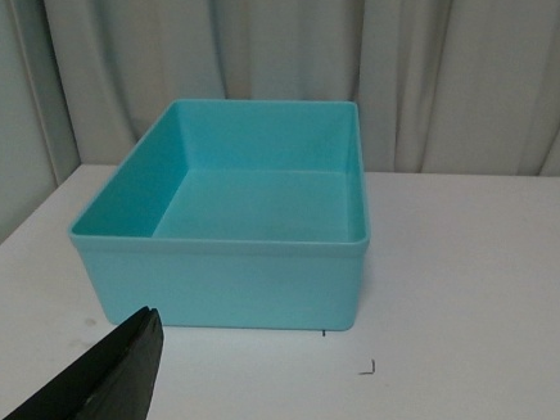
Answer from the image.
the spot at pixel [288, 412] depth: 15 inches
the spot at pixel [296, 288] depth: 16 inches
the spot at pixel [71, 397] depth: 3 inches
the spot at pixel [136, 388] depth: 4 inches
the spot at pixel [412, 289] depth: 19 inches
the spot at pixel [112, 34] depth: 24 inches
